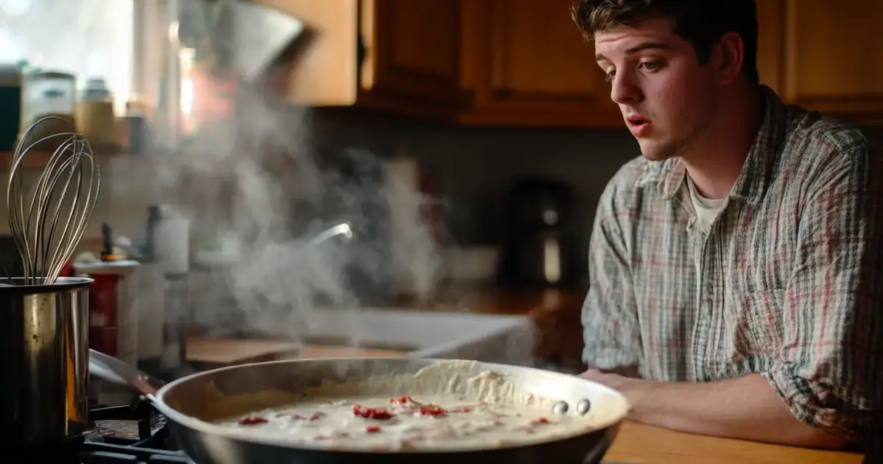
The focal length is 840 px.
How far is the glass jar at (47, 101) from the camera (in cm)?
153.2
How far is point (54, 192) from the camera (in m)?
0.907
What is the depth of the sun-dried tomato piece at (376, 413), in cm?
89.9
